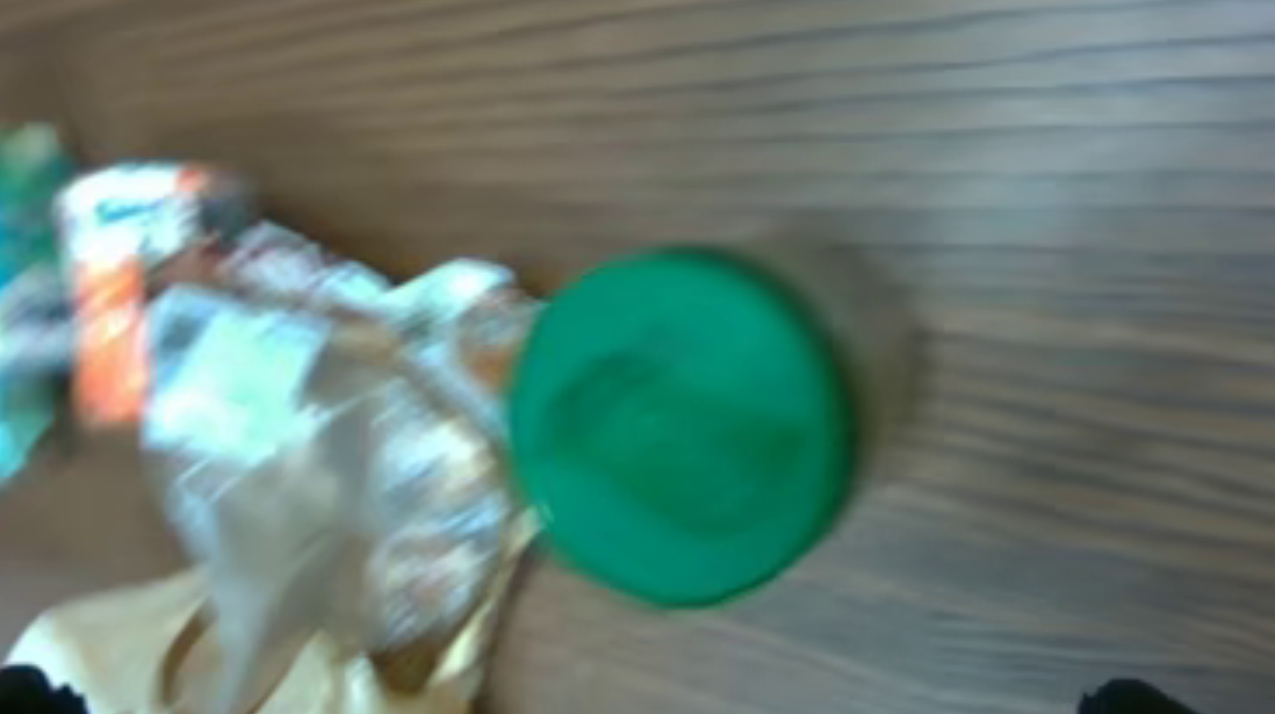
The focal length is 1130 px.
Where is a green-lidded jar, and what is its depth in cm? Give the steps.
Position in the image: (691, 416)
Edge pixels: (684, 248), (698, 603)
Size in the image = sqrt((698 - 684)^2 + (603 - 248)^2) = 355 px
Real size: about 6.4 cm
Depth = focal length * real size / size in the image = 1130 * 6.4 / 355 = 20.4 cm
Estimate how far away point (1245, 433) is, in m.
0.24
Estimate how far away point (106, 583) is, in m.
0.39
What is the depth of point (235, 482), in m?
0.28
